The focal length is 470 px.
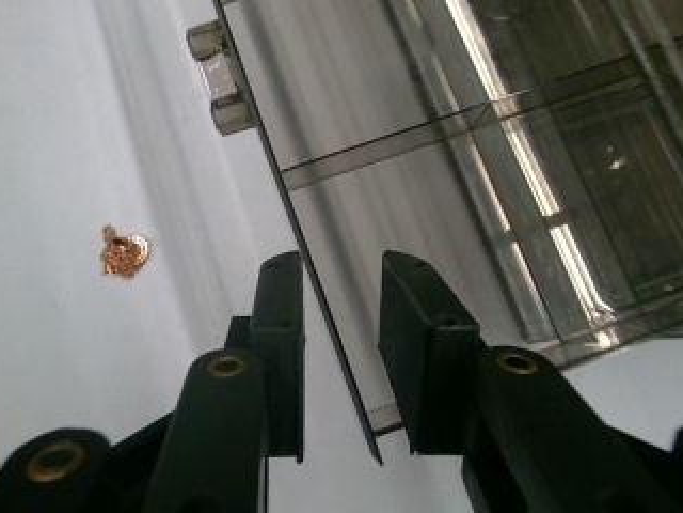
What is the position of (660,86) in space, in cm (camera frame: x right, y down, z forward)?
(8.2, -4.4, 12.7)

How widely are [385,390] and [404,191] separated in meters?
0.090

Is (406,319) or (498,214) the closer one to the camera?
(406,319)

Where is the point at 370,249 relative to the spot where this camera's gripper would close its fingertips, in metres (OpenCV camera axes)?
(0.013, -0.010, 0.100)

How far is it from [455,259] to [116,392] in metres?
0.158

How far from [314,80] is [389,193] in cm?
6.7

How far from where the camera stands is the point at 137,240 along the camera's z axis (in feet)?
0.640

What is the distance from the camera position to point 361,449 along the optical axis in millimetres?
195

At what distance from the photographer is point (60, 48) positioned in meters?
0.206

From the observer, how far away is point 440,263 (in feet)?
0.709

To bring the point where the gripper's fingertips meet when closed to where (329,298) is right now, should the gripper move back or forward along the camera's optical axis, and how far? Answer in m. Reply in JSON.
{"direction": "forward", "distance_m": 0.092}

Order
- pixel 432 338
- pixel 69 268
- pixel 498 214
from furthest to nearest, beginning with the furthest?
pixel 498 214 → pixel 69 268 → pixel 432 338

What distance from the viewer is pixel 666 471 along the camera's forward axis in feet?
0.205

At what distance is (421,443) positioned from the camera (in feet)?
0.268

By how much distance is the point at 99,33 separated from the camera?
0.211 meters

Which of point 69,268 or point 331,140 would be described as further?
point 331,140

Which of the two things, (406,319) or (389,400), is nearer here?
(406,319)

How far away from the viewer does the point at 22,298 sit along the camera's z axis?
0.183m

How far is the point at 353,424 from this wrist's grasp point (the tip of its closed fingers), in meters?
0.105

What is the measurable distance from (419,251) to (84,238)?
0.148 m

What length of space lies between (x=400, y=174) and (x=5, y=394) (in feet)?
0.635

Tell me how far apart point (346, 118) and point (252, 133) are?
4.5 cm

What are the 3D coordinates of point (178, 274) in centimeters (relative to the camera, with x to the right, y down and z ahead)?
(-7.1, 0.8, 19.5)

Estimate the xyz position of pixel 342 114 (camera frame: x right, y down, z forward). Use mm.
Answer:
(0, -68, 223)

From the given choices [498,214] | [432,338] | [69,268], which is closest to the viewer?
[432,338]

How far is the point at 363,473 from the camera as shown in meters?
0.193

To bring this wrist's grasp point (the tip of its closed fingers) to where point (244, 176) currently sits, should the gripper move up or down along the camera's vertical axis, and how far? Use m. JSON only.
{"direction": "up", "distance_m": 0.043}
